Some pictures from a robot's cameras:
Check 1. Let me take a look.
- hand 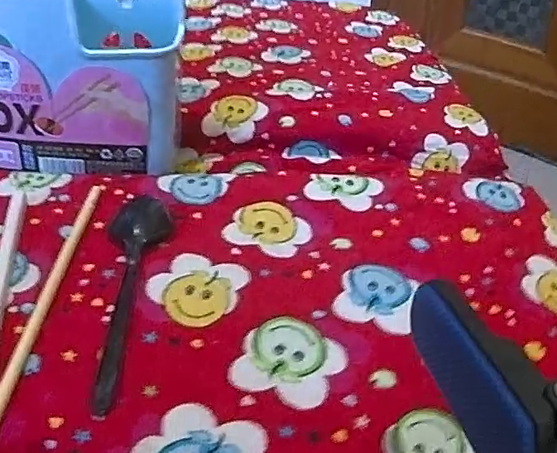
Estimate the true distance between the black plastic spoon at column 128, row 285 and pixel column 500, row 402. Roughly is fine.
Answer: Measured in 3D, the distance from the black plastic spoon at column 128, row 285 to pixel column 500, row 402 is 155 mm.
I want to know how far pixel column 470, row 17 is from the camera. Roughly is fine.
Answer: In camera coordinates, pixel column 470, row 17 has a depth of 1316 mm.
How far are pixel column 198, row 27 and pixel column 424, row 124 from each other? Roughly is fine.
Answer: Measured point to point, pixel column 198, row 27 and pixel column 424, row 124 are 237 mm apart.
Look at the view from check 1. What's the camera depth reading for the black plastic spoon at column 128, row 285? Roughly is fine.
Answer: Judging by eye, the black plastic spoon at column 128, row 285 is 198 mm from the camera.
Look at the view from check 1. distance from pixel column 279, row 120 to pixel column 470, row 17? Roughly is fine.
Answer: The Euclidean distance from pixel column 279, row 120 to pixel column 470, row 17 measures 1264 mm.
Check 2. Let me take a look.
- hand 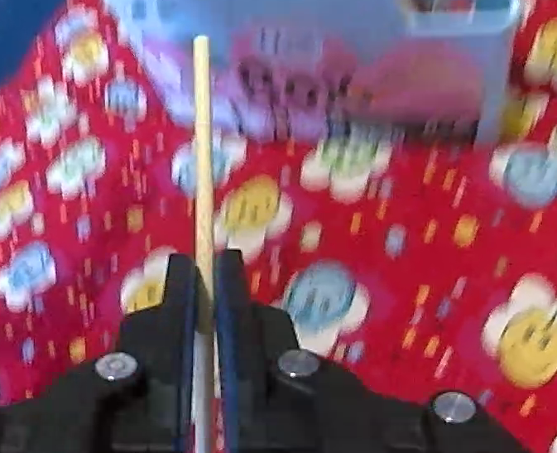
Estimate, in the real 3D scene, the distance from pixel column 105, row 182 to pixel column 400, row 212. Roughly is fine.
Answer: Pixel column 105, row 182 and pixel column 400, row 212 sit about 161 mm from each other.
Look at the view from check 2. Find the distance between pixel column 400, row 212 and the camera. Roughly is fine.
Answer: The depth at pixel column 400, row 212 is 214 mm.
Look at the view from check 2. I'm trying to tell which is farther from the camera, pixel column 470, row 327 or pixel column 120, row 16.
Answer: Between pixel column 470, row 327 and pixel column 120, row 16, the one lying at greater depth is pixel column 120, row 16.
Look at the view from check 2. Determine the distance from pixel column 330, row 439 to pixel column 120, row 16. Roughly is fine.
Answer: Pixel column 120, row 16 lies at a distance from pixel column 330, row 439 of about 222 mm.
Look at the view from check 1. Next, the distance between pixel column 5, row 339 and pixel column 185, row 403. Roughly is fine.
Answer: distance from pixel column 5, row 339 to pixel column 185, row 403 is roughly 73 mm
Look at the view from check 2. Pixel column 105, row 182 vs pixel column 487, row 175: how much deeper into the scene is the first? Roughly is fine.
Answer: Behind pixel column 487, row 175, at a greater camera distance, sits pixel column 105, row 182, by 63 mm.
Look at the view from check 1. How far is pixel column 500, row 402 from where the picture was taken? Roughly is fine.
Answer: The camera is separated from pixel column 500, row 402 by 78 mm.
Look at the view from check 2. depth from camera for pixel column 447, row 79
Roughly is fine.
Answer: The camera sees pixel column 447, row 79 at a depth of 195 mm.
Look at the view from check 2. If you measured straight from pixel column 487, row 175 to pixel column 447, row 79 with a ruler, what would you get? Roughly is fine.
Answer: As the crow flies, pixel column 487, row 175 to pixel column 447, row 79 is 46 mm.
